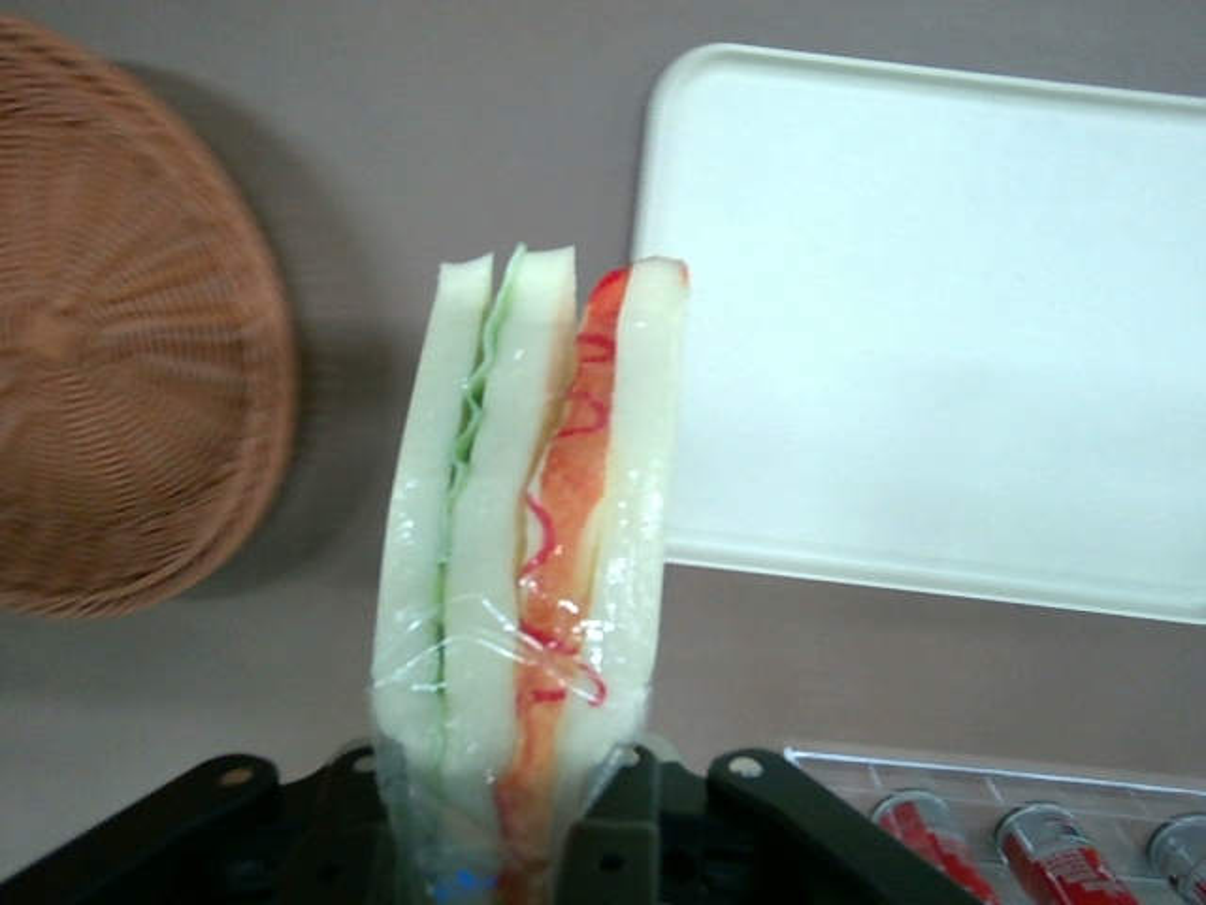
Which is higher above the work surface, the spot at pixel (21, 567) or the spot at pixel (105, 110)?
the spot at pixel (105, 110)
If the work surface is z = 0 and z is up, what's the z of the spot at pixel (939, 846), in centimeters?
about 3.9 centimetres
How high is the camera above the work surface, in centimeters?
about 39.6 centimetres
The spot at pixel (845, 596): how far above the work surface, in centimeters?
about 0.0 centimetres
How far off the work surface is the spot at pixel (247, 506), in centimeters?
about 5.5 centimetres
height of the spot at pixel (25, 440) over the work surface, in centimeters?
about 1.5 centimetres
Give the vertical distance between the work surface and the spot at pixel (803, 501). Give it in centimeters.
about 0.0 centimetres
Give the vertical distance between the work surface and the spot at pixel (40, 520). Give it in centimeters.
about 1.7 centimetres
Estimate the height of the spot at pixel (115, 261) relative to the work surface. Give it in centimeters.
about 1.9 centimetres
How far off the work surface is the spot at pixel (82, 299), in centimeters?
about 2.0 centimetres
